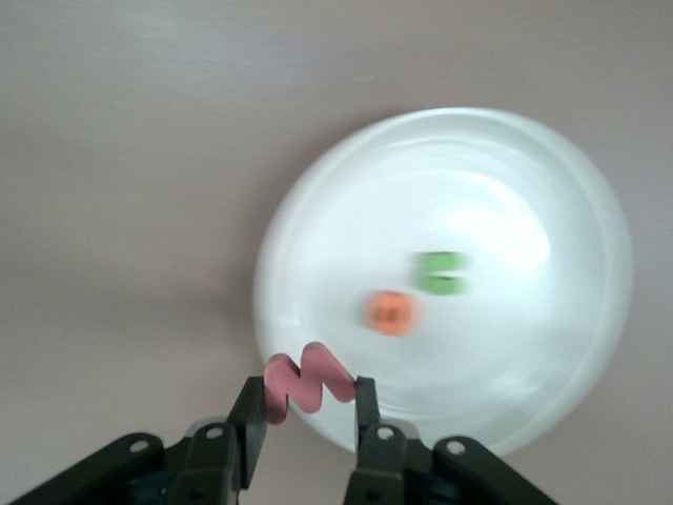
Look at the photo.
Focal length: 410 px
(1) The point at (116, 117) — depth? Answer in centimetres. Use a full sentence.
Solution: Along the camera's viewing axis, the point at (116, 117) is 20.7cm out.
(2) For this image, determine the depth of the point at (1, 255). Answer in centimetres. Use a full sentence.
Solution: The camera sees the point at (1, 255) at a depth of 21.3cm.
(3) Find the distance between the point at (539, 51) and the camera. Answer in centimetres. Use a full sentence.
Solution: By my estimate, the point at (539, 51) is 22.3cm from the camera.
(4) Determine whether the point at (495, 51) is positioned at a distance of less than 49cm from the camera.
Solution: Yep.
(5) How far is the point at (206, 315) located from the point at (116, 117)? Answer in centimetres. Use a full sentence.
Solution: The real-world distance between the point at (206, 315) and the point at (116, 117) is approximately 11.4cm.
